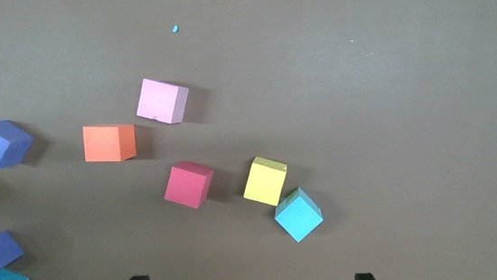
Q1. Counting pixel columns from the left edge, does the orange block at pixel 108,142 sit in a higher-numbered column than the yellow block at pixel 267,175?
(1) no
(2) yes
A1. (1)

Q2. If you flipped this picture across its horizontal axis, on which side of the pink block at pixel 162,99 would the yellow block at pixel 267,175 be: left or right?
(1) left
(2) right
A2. (2)

